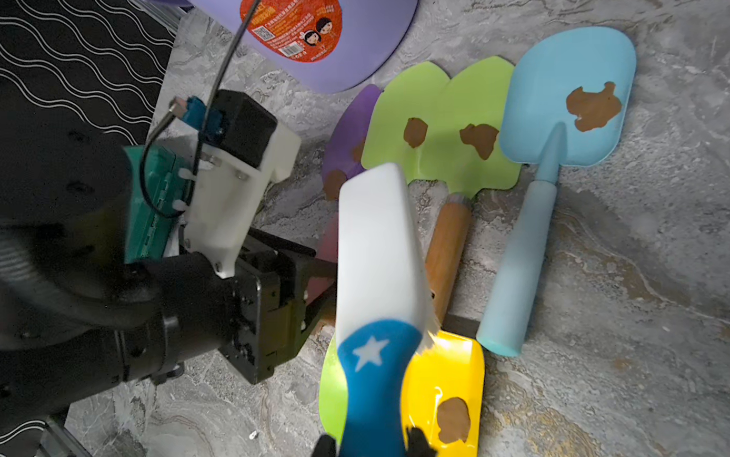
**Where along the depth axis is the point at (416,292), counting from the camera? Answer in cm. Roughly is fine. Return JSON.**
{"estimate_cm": 12}

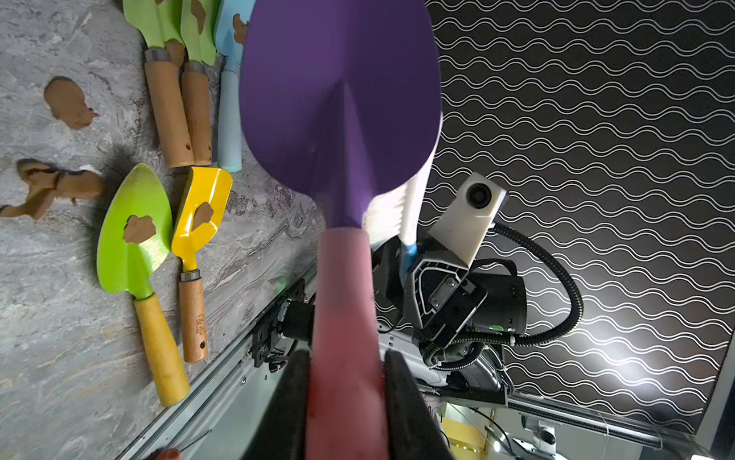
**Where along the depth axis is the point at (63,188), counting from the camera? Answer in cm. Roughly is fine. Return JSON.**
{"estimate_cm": 18}

